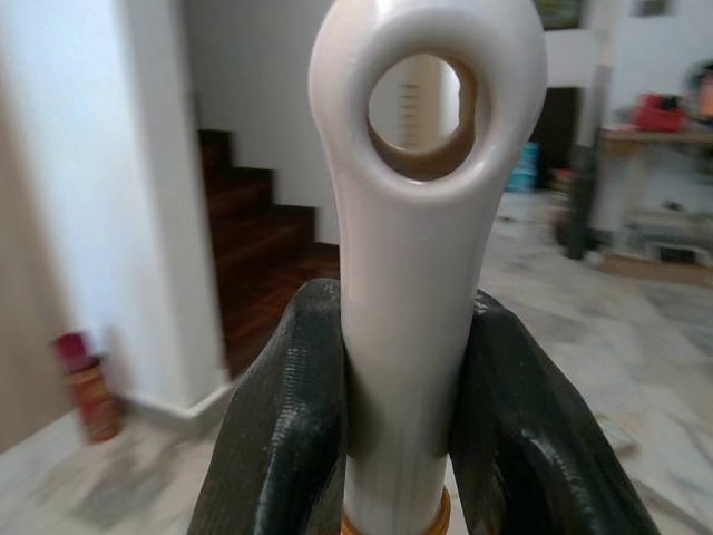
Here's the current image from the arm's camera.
From the camera, how far is the surface at (433, 287)?
=> approx. 0.062 m
Work out how far the surface at (177, 512) is from the camera's viewpoint.
=> approx. 0.969 m
Estimate the distance from the camera to the surface at (491, 183).
=> approx. 0.061 m
